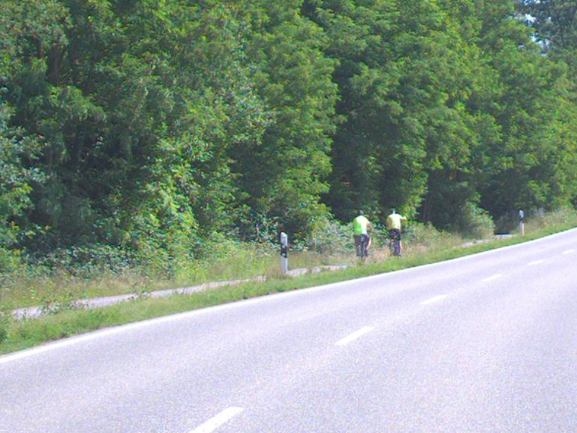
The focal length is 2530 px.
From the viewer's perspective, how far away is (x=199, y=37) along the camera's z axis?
57.9m

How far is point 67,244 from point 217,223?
13.0 m

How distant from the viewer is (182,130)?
6135 centimetres

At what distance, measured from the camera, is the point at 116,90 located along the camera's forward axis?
62417 millimetres

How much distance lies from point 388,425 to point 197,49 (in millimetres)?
40579

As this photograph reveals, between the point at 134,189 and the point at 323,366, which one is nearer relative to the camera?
the point at 323,366

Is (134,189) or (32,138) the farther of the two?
(134,189)

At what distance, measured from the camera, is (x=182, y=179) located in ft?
211

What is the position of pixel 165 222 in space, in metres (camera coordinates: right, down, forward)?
(-2.97, 0.14, 61.53)

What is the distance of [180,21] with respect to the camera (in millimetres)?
57314

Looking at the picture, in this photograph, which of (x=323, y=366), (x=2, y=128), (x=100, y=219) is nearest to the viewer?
(x=323, y=366)

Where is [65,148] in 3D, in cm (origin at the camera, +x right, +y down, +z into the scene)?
(-500, -152, 5708)

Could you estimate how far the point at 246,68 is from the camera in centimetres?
7017

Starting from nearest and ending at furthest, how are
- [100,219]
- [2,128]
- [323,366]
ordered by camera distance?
[323,366]
[2,128]
[100,219]

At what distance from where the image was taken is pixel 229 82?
59.3m

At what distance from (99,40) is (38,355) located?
32.4 m

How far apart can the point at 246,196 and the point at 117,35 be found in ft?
52.5

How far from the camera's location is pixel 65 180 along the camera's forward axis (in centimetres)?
5697

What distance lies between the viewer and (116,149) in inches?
2410

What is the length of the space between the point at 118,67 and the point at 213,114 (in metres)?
2.54

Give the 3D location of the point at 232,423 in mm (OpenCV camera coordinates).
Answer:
(-392, 1436, 17645)

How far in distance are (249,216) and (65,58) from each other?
18.1 m
